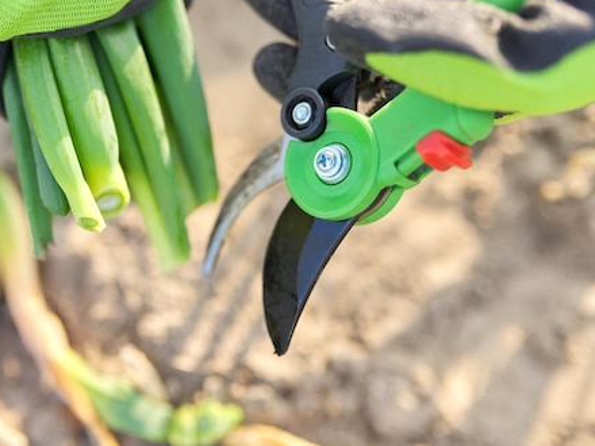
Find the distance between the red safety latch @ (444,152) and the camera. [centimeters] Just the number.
33.9

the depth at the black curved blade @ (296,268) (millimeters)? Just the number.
393

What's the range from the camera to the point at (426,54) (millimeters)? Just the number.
319

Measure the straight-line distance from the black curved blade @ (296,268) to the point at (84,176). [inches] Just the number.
3.2

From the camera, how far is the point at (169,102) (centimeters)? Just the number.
42.6

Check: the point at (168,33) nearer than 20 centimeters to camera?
No.

